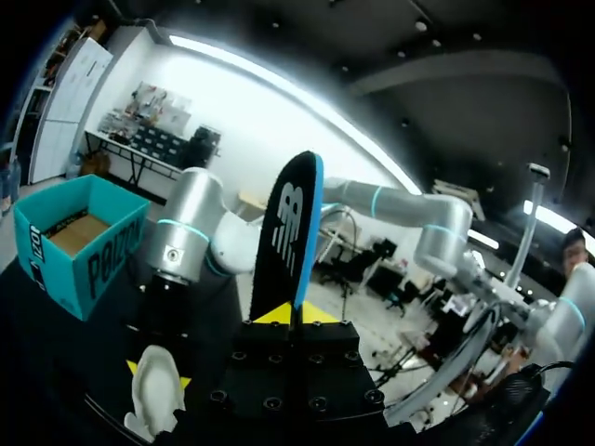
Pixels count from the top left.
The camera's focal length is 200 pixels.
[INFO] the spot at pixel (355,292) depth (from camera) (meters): 3.5
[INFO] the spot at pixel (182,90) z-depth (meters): 2.0
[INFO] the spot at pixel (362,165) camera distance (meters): 3.4
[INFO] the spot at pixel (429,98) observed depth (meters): 1.9
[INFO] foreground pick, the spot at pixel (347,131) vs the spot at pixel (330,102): spot at pixel (330,102)
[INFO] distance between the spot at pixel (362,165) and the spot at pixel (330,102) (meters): 1.4
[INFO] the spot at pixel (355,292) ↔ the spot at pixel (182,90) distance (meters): 4.6
